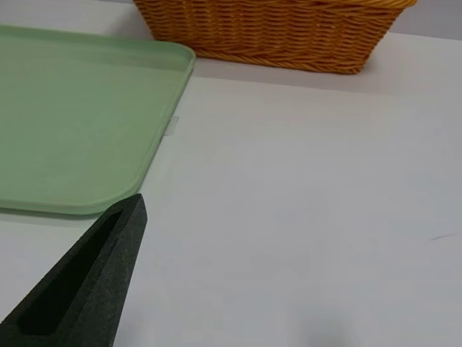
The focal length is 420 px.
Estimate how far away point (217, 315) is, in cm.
21.6
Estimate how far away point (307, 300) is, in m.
0.228
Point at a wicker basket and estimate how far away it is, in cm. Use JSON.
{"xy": [314, 30], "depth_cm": 40.8}
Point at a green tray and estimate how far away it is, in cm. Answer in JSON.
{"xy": [10, 116], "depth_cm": 32.9}
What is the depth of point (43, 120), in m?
0.331
